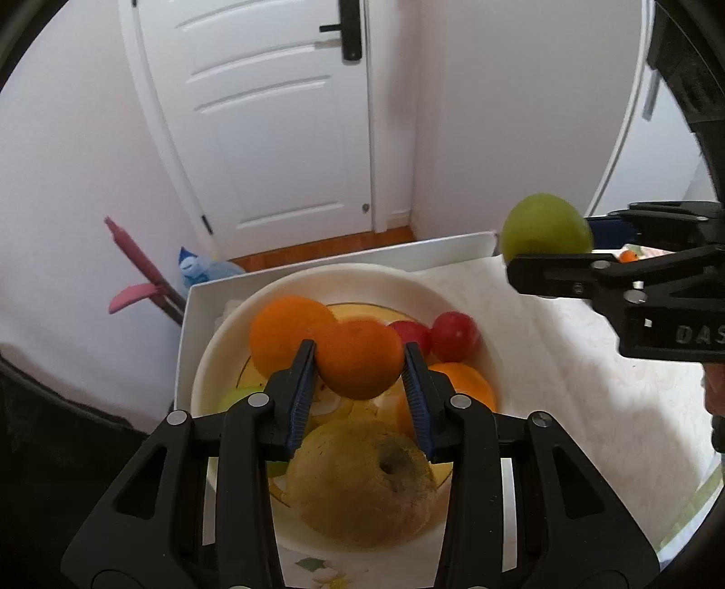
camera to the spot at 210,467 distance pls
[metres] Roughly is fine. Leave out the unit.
0.12
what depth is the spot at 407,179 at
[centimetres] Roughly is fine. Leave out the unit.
117
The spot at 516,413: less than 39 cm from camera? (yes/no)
Yes
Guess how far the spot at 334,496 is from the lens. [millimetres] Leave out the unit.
81
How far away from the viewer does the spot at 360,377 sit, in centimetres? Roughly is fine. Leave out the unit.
10
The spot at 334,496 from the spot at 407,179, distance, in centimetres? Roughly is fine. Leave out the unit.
123
